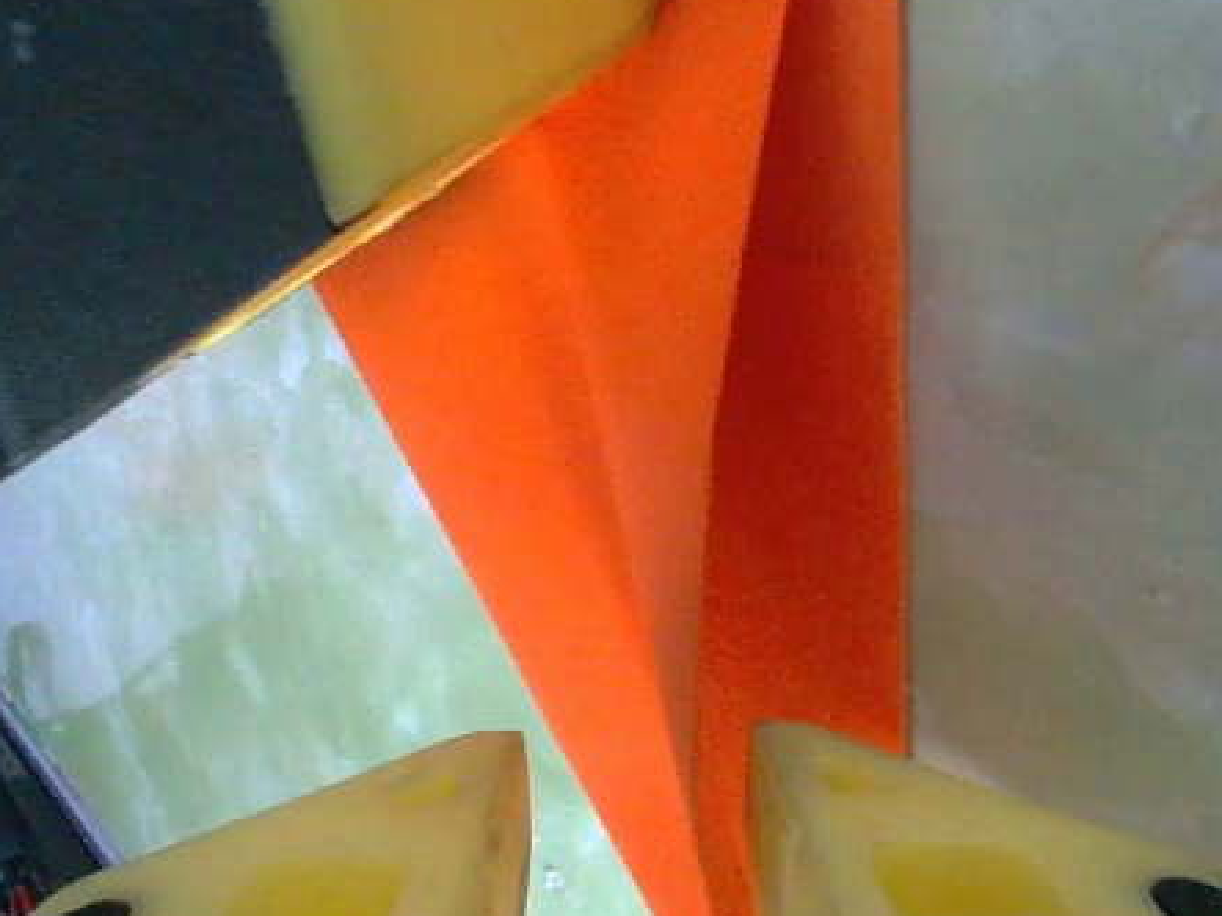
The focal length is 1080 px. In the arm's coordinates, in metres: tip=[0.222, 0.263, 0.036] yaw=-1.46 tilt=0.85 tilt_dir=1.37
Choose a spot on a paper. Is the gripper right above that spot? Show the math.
Paper: pixel (666, 246)
Going straight down, the gripper lands at: (799, 688)
Gap right in the image ≈ -0.016 m
Gap up in the image ≈ 0.043 m
Image right, in the arm's axes = (cos(yaw), sin(yaw)) = (cos(-1.46), sin(-1.46)) = (0.111, -0.994)
Image up, in the arm's axes = (-sin(yaw), cos(yaw)) = (0.994, 0.111)
Move = gap right × image right + gap up × image up = -0.016 × (0.111, -0.994) + 0.043 × (0.994, 0.111) = (0.041, 0.021) m
Goal = tip + move = (0.222, 0.263) + (0.041, 0.021) = (0.263, 0.284) m
Distance to move = √(0.041² + 0.021²) = 0.046 m
Lined up (within 0.02 m)? 0.046 ≥ 0.02, so no
